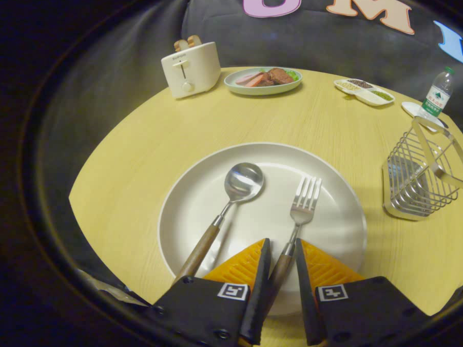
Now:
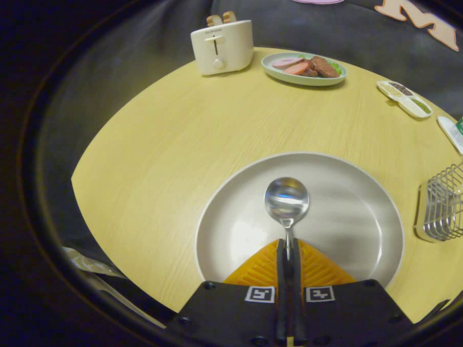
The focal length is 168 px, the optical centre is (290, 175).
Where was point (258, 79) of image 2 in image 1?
[222, 97]
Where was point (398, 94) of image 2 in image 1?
[355, 88]
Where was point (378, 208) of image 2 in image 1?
[330, 187]
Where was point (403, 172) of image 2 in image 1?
[362, 155]
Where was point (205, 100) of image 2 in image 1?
[177, 119]
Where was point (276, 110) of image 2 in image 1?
[235, 119]
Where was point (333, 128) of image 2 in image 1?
[285, 126]
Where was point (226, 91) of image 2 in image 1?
[195, 110]
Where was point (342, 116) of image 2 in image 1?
[295, 115]
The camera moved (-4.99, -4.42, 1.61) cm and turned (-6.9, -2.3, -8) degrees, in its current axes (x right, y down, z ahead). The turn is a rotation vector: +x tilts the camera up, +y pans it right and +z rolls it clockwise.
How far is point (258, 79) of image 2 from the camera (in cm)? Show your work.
Same point in image 1: (222, 97)
Lens distortion: too large to triangulate
Depth ~ 31.4 cm
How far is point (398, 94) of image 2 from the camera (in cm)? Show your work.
Same point in image 1: (355, 88)
Lens distortion: too large to triangulate
Depth ~ 32.3 cm
